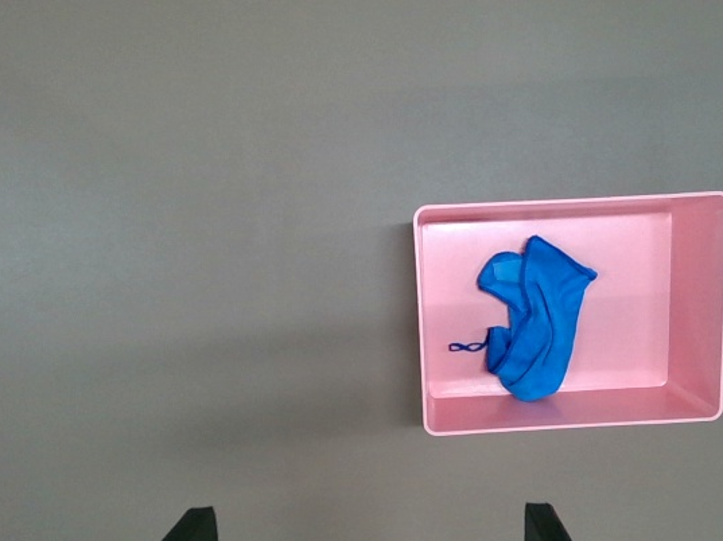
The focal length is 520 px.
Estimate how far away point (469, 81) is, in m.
0.589
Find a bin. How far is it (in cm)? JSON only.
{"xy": [436, 325], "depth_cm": 63.4}
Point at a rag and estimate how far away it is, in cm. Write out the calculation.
Position in the image: (537, 316)
Edge pixels: (499, 381), (553, 245)
Size in the image = sqrt((553 - 499)^2 + (381 - 245)^2) = 146 px
True size: about 17.2 cm
Distance from the camera = focal length * true size / size in the image = 520 * 17.2 / 146 = 61.3 cm
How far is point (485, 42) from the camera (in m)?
0.582
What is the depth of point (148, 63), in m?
0.588
